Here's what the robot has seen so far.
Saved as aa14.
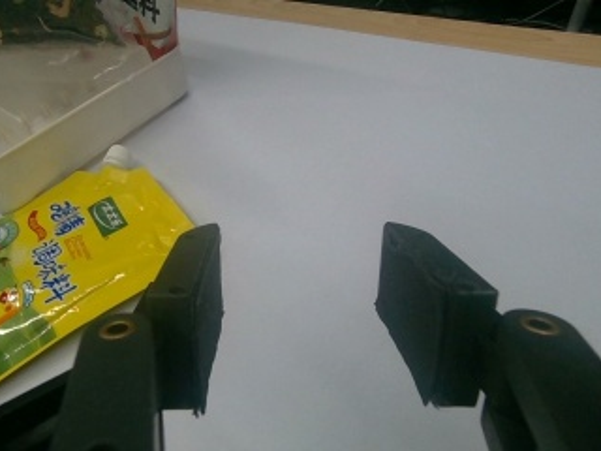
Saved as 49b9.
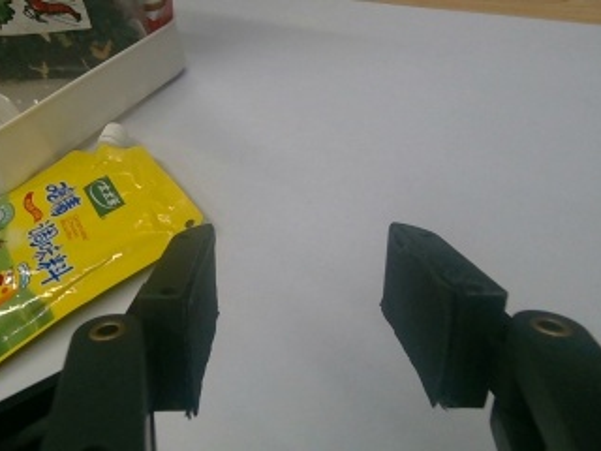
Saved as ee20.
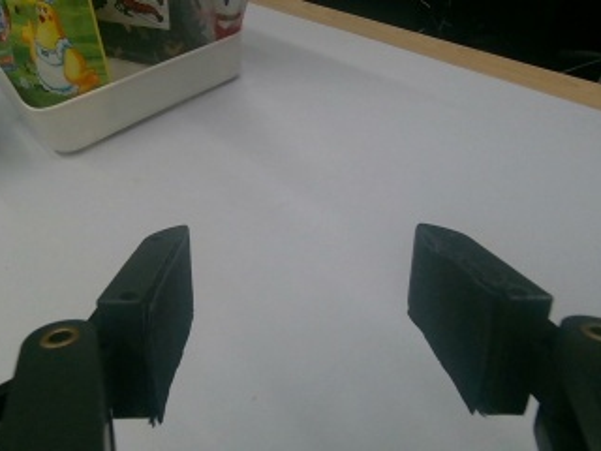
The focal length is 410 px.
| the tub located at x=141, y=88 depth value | 13.9 in |
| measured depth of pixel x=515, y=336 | 2.8 in |
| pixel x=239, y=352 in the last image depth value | 8.7 in |
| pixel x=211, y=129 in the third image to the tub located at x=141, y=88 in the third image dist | 2.8 in |
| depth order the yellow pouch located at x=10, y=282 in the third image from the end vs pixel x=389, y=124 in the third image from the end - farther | pixel x=389, y=124 in the third image from the end |
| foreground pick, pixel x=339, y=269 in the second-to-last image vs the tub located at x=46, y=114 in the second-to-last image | pixel x=339, y=269 in the second-to-last image |
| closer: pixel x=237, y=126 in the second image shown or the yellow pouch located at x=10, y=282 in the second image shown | the yellow pouch located at x=10, y=282 in the second image shown |
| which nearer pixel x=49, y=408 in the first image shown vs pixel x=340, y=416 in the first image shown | pixel x=49, y=408 in the first image shown |
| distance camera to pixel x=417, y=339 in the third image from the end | 3.3 in |
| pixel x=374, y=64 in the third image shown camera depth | 17.8 in |
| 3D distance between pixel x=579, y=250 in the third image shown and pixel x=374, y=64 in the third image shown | 11.0 in |
